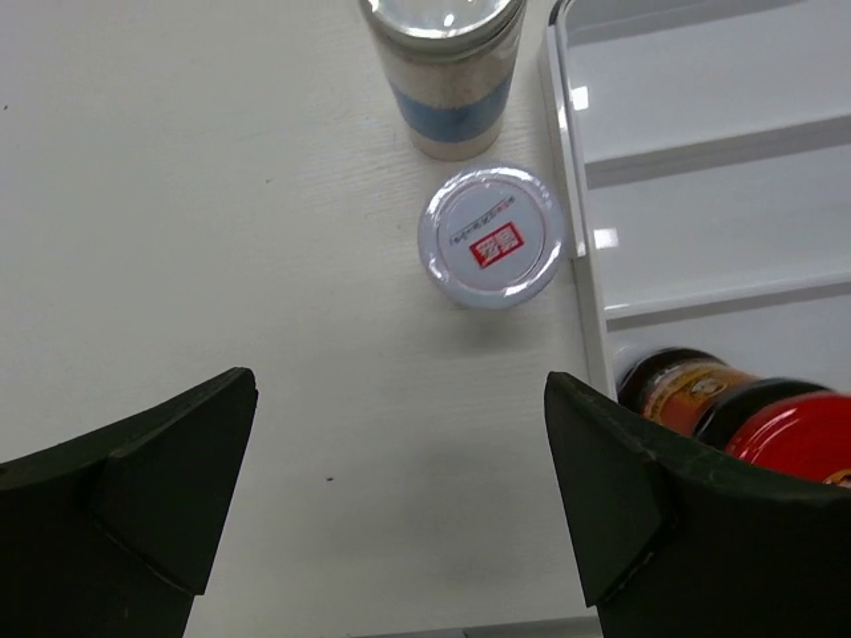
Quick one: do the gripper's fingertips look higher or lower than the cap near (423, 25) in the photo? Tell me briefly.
The gripper's fingertips are lower in the photo.

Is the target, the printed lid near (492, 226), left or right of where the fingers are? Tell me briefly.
Right for the printed lid near (492, 226).

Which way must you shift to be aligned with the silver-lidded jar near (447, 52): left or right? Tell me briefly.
Right!

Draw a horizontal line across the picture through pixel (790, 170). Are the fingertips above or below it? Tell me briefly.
The fingertips appear below pixel (790, 170) in the picture.

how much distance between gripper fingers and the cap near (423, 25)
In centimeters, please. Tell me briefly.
Roughly 11.0 centimetres.

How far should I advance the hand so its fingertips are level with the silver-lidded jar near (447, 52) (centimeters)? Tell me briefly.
Something like 9.2 centimetres.

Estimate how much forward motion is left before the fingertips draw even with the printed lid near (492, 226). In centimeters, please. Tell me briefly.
Roughly 8.5 centimetres.

